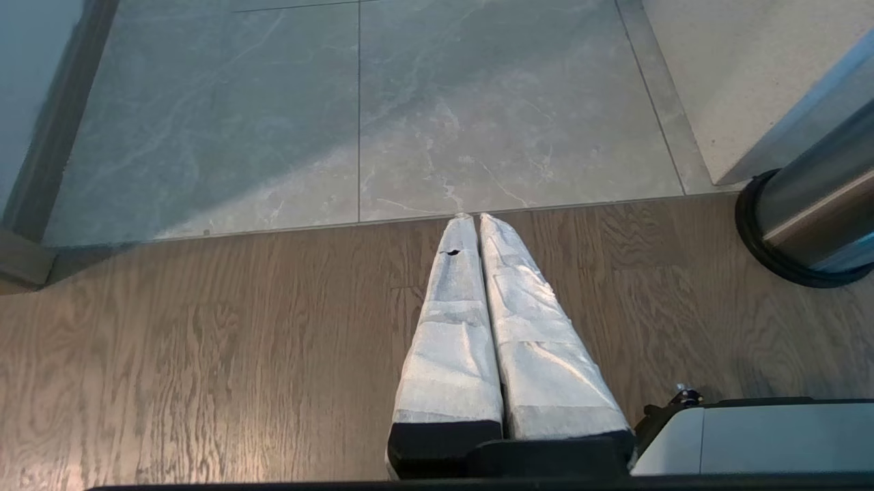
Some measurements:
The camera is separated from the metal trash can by 672mm.
